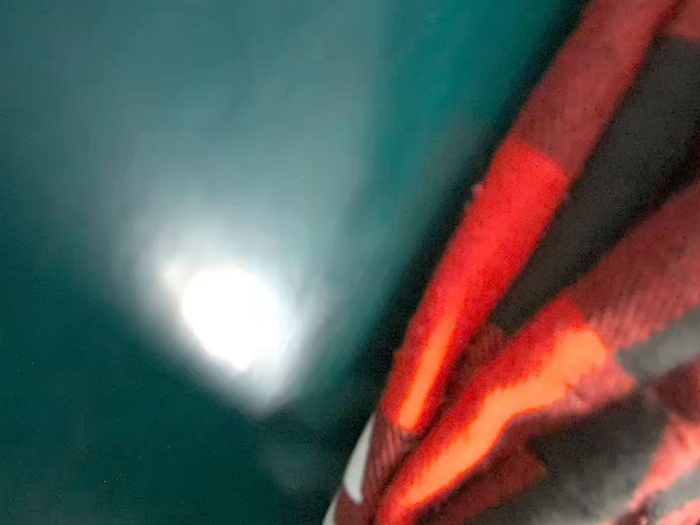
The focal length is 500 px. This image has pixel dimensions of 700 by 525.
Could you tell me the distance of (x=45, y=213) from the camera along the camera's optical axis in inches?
1.55

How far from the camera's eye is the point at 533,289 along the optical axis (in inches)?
3.08

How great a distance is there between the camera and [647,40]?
0.062 m

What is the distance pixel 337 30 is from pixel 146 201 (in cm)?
2.1

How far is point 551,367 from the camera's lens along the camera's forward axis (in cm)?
7.3

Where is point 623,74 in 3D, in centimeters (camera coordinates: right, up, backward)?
(3.4, 2.2, -6.3)

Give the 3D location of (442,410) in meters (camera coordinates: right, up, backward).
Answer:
(0.015, -0.023, -0.082)

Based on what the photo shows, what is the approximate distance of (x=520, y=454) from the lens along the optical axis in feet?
0.263

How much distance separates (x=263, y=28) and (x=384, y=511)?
0.069 meters

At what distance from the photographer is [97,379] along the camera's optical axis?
0.049 metres

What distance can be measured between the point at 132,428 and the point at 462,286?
0.156 ft

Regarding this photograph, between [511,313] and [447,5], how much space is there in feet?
0.153

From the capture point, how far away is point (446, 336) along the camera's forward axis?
7.7cm

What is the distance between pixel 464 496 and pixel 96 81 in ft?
0.246

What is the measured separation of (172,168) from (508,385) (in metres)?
0.056

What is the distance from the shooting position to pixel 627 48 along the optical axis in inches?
2.42

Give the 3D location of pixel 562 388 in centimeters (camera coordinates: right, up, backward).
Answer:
(3.3, -1.8, -7.5)

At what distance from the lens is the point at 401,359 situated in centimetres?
7.9
